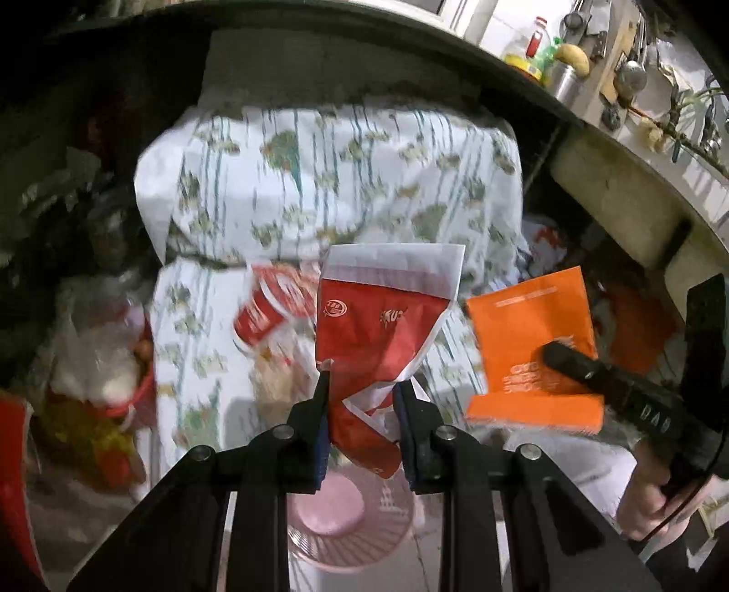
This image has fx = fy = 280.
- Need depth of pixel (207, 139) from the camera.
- Depth: 32.4 centimeters.
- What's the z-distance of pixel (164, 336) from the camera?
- Pixel (164, 336) sits about 34.3 centimeters away.
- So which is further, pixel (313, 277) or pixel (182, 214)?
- Looks like pixel (313, 277).
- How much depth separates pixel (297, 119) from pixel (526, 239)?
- Just about 25.3 centimeters.
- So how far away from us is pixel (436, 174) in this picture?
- 39.4 centimeters or so.
